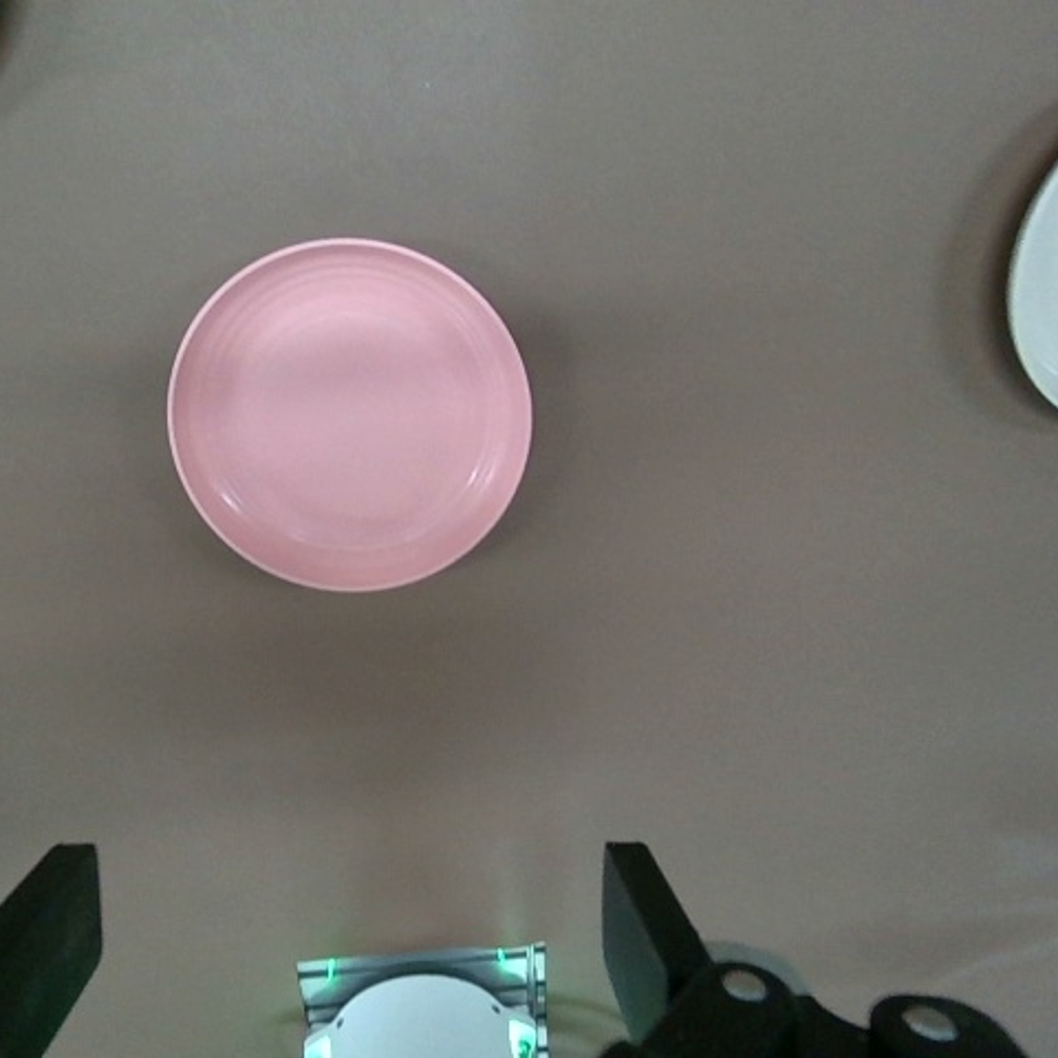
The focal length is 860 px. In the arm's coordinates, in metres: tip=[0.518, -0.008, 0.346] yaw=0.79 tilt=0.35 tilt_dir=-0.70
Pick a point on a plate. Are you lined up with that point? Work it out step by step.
Plate: at (349, 413)
Where the gripper would land: (368, 387)
Offset right in the picture ≈ -0.011 m
Offset up in the picture ≈ -0.014 m
Picture right, in the arm's axes = (cos(yaw), sin(yaw)) = (cos(0.79), sin(0.79)) = (0.704, 0.710)
Picture up, in the arm's axes = (-sin(yaw), cos(yaw)) = (-0.710, 0.704)
Move = offset right × picture right + offset up × picture up = -0.011 × (0.704, 0.710) + (-0.014) × (-0.710, 0.704) = (0.002, -0.018) m
Target = tip + move = (0.518, -0.008) + (0.002, -0.018) = (0.520, -0.026) m
Distance to move = √(0.002² + (-0.018)²) = 0.018 m
Lined up (within 0.02 m)? 0.018 < 0.02, so yes
